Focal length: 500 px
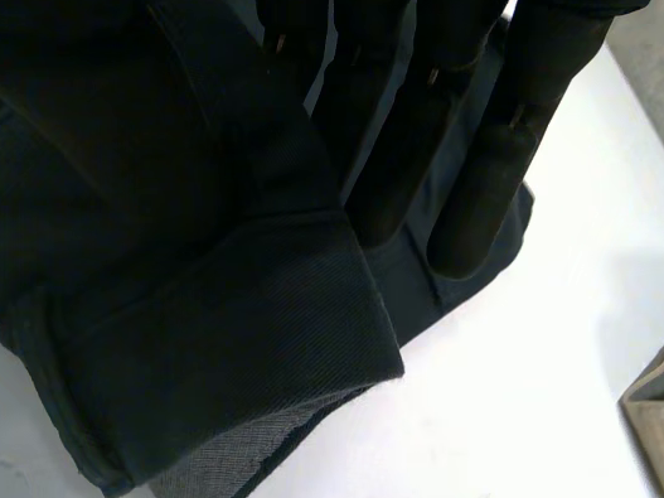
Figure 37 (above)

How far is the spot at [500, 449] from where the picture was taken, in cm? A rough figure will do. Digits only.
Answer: 25
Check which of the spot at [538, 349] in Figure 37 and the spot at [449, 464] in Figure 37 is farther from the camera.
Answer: spot at [538, 349] in Figure 37
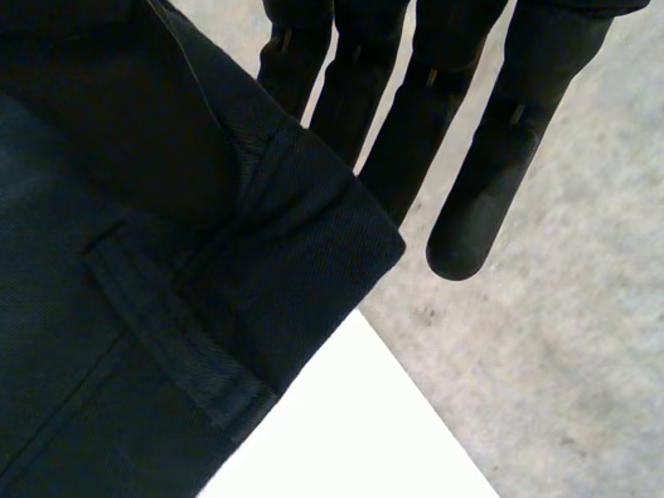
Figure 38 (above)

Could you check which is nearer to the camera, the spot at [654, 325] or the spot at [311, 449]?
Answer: spot at [311, 449]
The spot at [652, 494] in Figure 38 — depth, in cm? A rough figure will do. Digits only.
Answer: 53
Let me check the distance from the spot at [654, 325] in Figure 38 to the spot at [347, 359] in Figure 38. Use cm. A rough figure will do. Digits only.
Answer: 32
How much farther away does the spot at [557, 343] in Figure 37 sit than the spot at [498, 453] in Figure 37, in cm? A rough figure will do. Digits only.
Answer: 7
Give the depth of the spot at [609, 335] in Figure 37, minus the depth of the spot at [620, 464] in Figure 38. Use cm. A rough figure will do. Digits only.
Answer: -18
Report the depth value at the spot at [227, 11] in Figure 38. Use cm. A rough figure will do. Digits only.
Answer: 78
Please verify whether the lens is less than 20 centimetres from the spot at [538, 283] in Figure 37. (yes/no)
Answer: No
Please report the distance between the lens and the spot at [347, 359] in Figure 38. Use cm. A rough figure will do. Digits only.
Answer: 57
